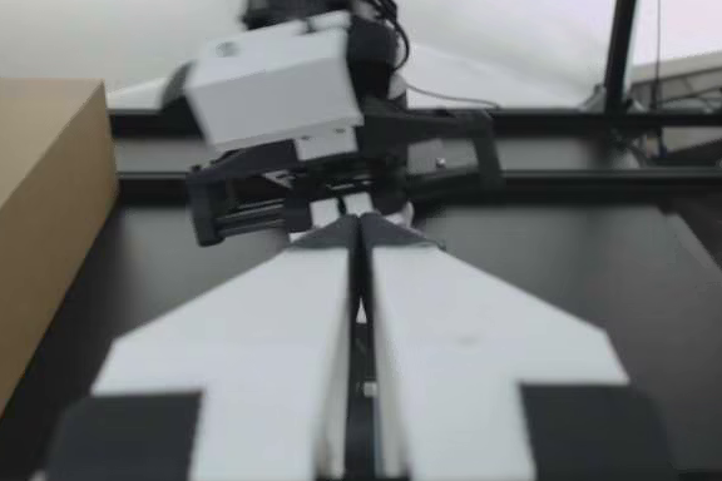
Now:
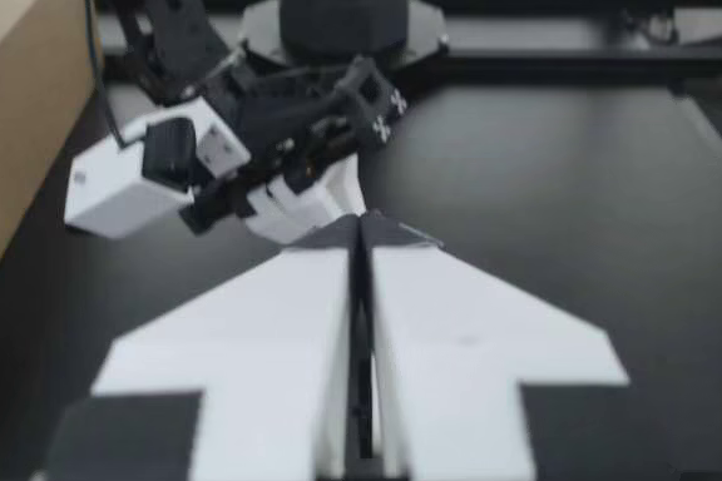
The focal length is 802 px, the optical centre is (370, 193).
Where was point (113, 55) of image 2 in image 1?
[128, 179]
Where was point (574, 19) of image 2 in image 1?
[566, 139]
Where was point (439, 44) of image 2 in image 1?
[438, 165]
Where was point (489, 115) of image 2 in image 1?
[487, 234]
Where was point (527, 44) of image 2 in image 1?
[522, 163]
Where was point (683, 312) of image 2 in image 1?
[680, 428]
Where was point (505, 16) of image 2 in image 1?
[501, 137]
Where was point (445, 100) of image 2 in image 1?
[445, 219]
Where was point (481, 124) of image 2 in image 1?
[480, 242]
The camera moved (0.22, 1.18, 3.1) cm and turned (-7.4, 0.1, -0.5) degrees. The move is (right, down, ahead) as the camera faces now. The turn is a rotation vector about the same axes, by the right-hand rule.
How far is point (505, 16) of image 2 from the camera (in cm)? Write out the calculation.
Match in image 1: (501, 137)
Lens distortion: small
Corrected for the turn = (501, 137) rotated by (7.4, -0.1, 0.5) degrees = (503, 33)
Disparity in y = 33 − 16 = 17 px
Pixels from centre = 33 − 193 = -160 px
Depth = (focal length × move down − pixels from centre × move ahead) / disparity = (802 × 1.18 − (-160) × 3.1) / 17 = (946.36 − (-496)) / 17 = 1442.36 / 17 = 84.8 cm
